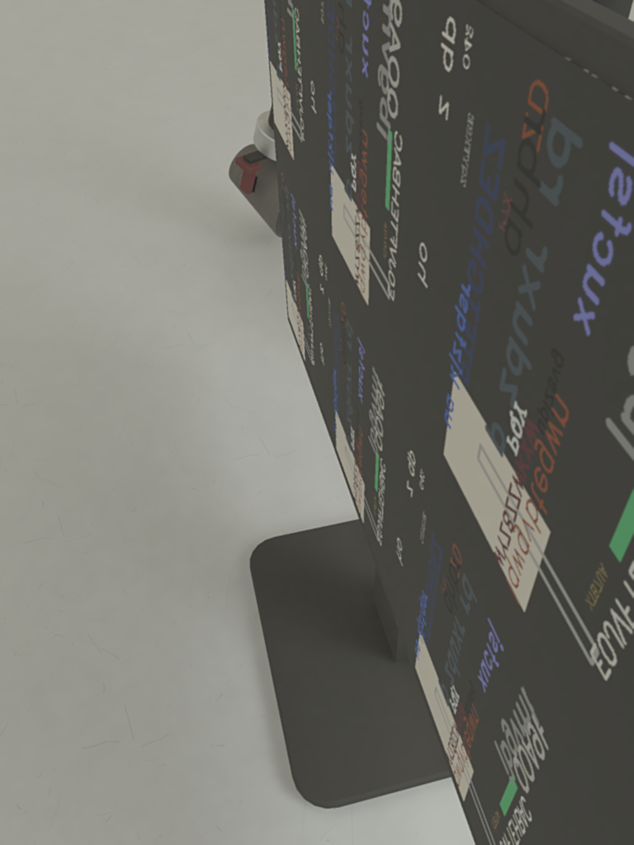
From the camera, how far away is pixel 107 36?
1709 mm

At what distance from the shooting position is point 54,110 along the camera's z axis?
137.3 centimetres

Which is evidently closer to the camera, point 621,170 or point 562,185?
point 621,170

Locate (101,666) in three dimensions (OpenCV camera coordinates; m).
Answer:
(-0.163, 0.185, 0.540)

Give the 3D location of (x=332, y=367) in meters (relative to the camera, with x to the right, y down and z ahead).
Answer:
(0.011, -0.038, 0.497)

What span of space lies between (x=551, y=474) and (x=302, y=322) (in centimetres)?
41.4

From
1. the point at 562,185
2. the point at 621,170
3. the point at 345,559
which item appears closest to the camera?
the point at 621,170

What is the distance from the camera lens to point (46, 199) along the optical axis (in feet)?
3.617

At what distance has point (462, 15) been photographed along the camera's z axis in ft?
0.653

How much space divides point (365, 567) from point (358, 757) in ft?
0.499

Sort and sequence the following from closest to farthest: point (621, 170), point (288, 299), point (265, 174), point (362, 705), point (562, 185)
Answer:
point (621, 170), point (562, 185), point (362, 705), point (288, 299), point (265, 174)

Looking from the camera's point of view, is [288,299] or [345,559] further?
[288,299]

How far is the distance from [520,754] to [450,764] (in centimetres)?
12.6

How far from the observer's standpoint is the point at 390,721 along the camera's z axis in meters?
0.492

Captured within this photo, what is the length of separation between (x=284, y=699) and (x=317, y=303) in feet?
0.931

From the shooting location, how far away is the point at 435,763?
1.547ft

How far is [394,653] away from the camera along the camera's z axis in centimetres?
52.2

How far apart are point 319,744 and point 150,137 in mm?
1107

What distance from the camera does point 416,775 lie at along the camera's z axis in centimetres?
46.7

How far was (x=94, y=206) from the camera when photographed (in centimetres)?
108.0

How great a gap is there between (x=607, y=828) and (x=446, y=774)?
0.288 m

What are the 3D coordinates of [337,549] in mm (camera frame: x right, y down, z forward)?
(17, 107, 598)

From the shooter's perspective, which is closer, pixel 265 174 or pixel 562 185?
pixel 562 185
